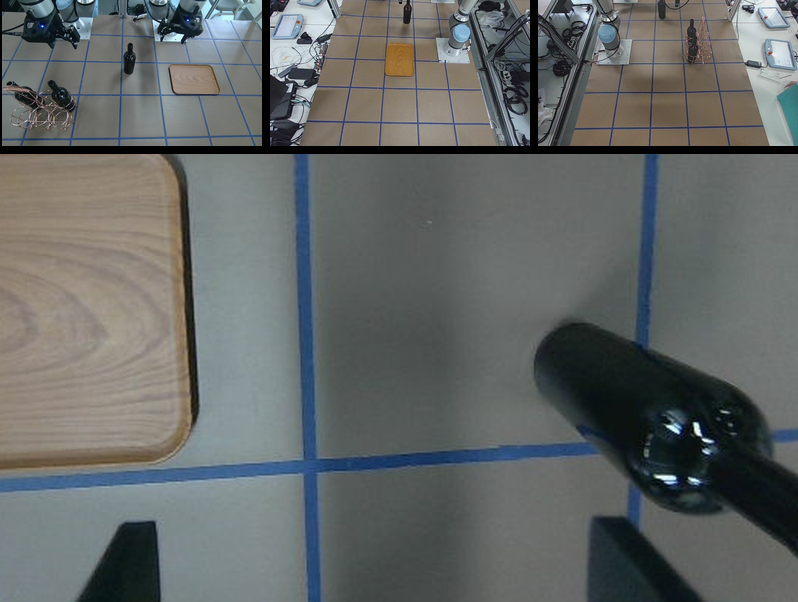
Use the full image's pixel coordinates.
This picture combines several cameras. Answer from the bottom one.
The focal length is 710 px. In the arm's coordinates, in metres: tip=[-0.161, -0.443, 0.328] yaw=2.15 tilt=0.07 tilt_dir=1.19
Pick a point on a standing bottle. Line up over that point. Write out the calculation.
Standing bottle: at (653, 418)
Going straight down, the gripper lands at: (313, 288)
Error right in the image ≈ 0.167 m
Error up in the image ≈ -0.045 m
Image right, in the arm's axes = (cos(yaw), sin(yaw)) = (cos(2.15), sin(2.15)) = (-0.547, 0.837)
Image up, in the arm's axes = (-sin(yaw), cos(yaw)) = (-0.837, -0.547)
Move = error right × image right + error up × image up = 0.167 × (-0.547, 0.837) + (-0.045) × (-0.837, -0.547) = (-0.054, 0.164) m
Goal = tip + move = (-0.161, -0.443) + (-0.054, 0.164) = (-0.215, -0.279) m
Length of the move = √((-0.054)² + 0.164²) = 0.173 m
Lined up before moving (within 0.02 m)? 0.173 ≥ 0.02, so no
